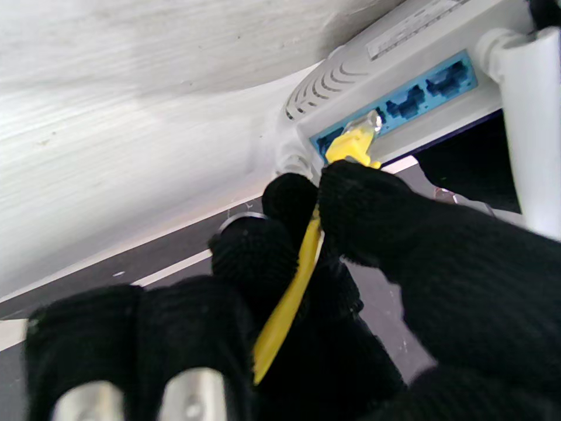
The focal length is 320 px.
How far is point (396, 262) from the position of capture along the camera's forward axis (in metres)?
0.071

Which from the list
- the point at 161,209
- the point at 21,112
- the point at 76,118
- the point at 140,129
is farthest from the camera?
the point at 161,209

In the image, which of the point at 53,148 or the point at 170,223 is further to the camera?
the point at 170,223

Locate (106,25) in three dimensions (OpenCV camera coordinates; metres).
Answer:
(-0.057, -0.061, 0.107)

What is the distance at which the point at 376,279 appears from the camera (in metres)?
0.589

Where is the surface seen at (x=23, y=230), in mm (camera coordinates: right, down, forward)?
(-188, 15, 242)

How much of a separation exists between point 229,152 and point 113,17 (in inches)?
8.31

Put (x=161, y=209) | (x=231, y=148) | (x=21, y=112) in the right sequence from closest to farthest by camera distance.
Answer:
1. (x=21, y=112)
2. (x=231, y=148)
3. (x=161, y=209)

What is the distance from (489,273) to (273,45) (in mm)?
155

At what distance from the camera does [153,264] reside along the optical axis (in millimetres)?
509

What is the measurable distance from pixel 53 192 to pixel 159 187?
0.109 m

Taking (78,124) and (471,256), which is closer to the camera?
(471,256)

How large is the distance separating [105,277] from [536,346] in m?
0.540

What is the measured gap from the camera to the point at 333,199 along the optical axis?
8.9cm

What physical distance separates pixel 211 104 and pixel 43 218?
0.152 metres

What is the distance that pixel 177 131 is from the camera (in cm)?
21.2

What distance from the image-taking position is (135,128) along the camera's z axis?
181 millimetres

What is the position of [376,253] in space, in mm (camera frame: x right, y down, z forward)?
(23, 10, 77)

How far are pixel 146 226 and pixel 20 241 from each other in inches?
7.88

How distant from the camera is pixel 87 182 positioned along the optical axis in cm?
21.9

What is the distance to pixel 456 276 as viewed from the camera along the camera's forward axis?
5.8 cm

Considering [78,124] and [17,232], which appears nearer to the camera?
[78,124]

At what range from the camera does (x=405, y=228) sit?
0.233 ft
